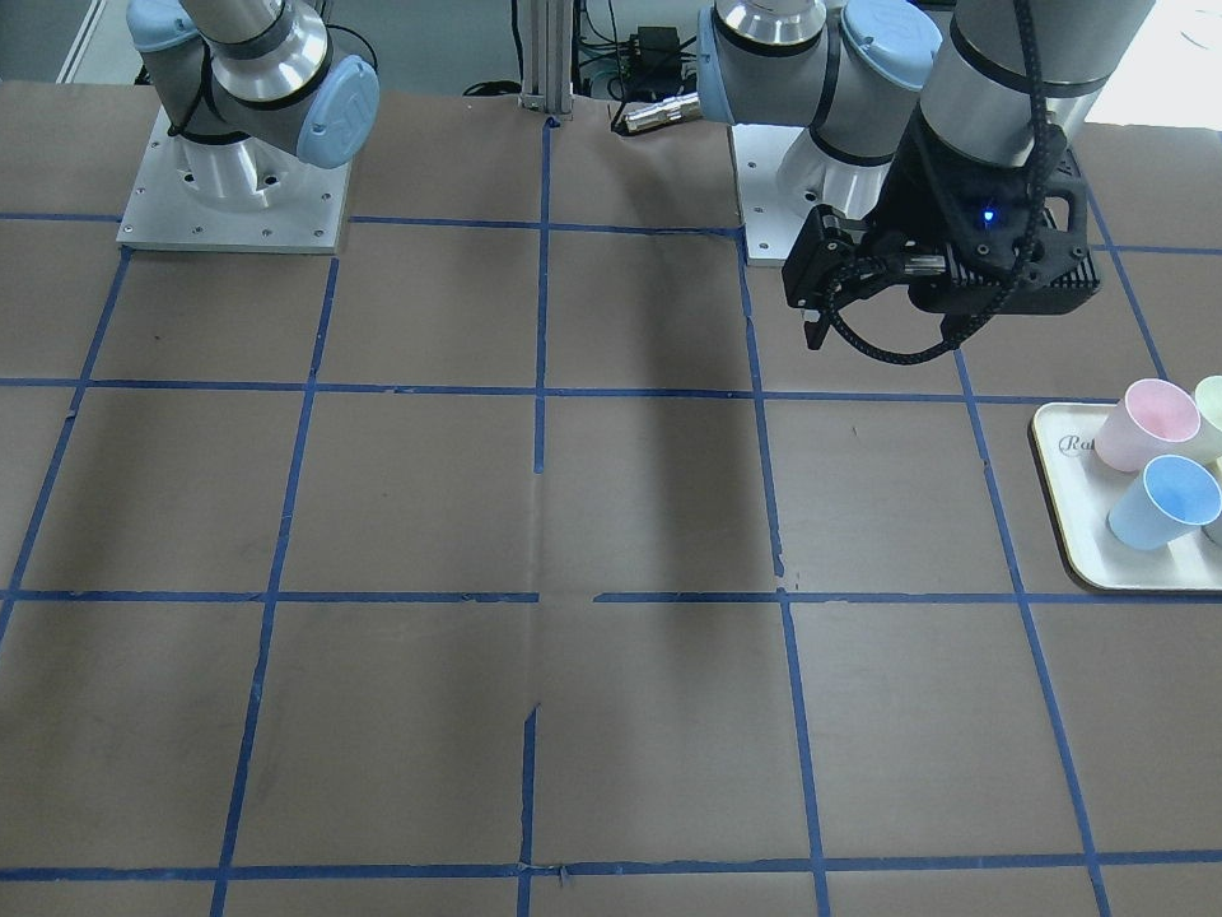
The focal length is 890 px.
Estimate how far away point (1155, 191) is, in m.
1.17
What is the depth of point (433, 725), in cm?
79.2
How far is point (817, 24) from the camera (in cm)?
90.4
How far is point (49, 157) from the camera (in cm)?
111.0
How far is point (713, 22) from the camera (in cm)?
93.2
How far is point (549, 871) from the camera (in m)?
0.73
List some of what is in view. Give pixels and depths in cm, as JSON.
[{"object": "pink cup on tray", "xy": [1153, 414], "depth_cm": 93.6}, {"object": "blue cup on tray", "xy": [1174, 497], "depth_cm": 89.5}]
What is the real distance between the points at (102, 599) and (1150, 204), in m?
1.31
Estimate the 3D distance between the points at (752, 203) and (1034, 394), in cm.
40.4
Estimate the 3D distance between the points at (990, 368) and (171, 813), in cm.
94.1
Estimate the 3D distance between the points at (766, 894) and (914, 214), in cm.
55.7
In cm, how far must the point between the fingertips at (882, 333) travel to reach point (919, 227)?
12.5
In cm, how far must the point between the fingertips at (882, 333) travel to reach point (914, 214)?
12.9
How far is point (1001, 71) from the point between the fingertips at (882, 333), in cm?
21.4
